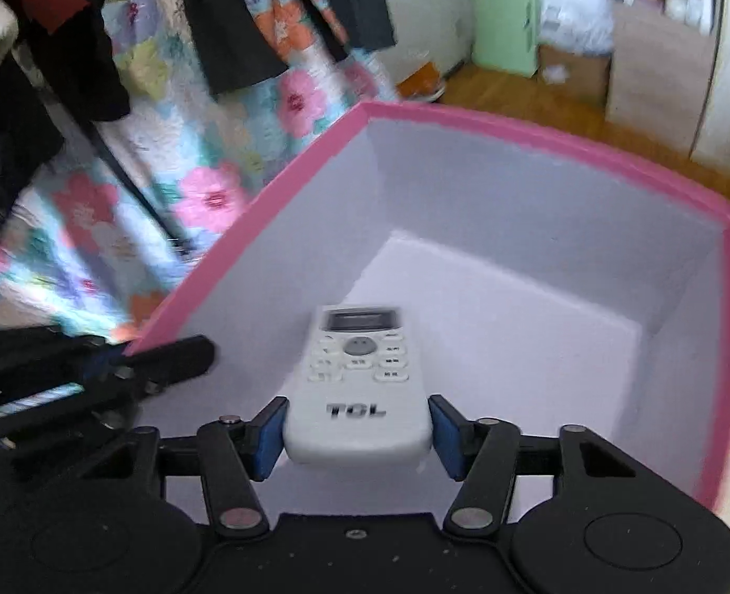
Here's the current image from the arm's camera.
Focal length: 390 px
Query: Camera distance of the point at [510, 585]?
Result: about 4.0cm
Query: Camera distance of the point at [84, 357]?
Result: about 12.3cm
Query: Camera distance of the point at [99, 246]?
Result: about 61.2cm
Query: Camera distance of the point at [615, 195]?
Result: about 15.2cm
